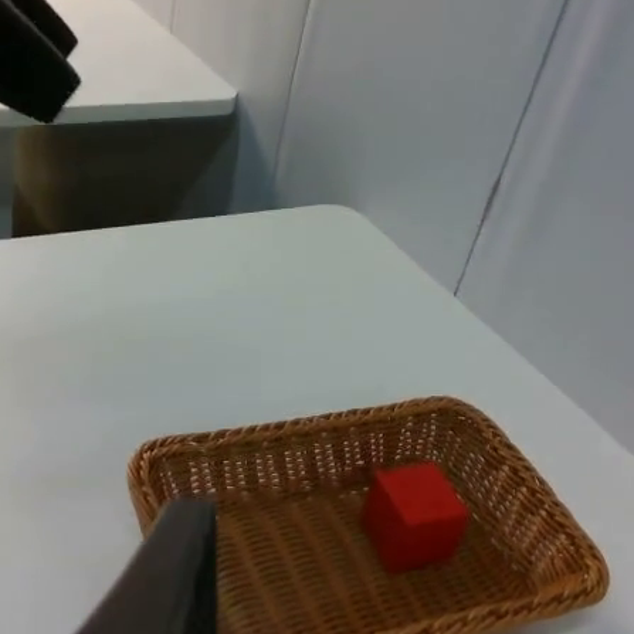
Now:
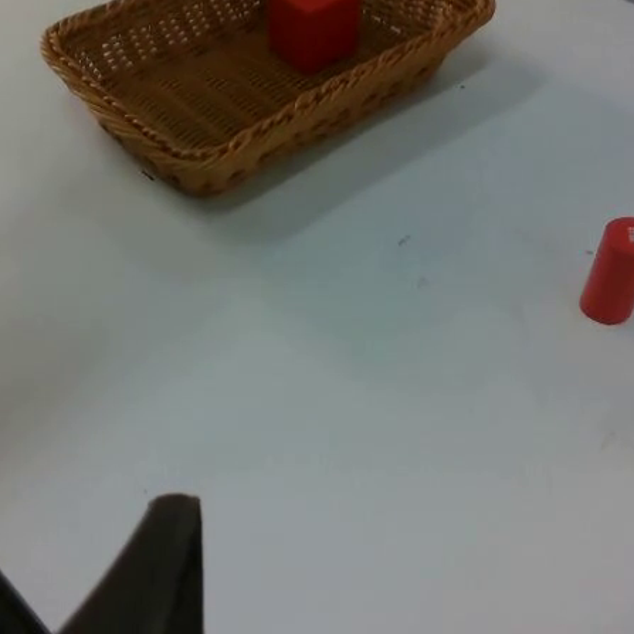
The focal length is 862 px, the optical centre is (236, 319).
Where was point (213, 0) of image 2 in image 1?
[317, 451]
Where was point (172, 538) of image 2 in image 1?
on the gripper
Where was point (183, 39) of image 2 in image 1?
[275, 479]
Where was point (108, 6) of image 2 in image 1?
[212, 435]
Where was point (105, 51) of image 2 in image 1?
[192, 475]
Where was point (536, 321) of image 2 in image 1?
out of view
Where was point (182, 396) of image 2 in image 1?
out of view
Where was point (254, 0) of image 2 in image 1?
[359, 459]
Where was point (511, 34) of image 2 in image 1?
[617, 590]
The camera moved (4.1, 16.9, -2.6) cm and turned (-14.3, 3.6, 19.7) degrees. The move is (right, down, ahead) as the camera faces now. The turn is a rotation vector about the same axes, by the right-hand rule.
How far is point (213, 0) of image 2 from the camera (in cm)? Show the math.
Match in image 1: (317, 451)
Lens distortion: small
Without the rotation = (317, 451) rotated by (14.3, -3.6, -19.7) degrees = (266, 213)
Shift in y = 213 - 0 = 213 px
Pixels from centre = 213 - 319 = -106 px
Depth = (focal length * move down - pixels from centre * move ahead) / shift = (862 * 16.9 - (-106) * (-2.6)) / 213 = (14567.8 - 275.6) / 213 = 14292.2 / 213 = 67.1 cm
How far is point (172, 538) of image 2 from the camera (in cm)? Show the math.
Match in image 1: it moves with the camera, so can't triangulate
Depth ~ 10.0 cm
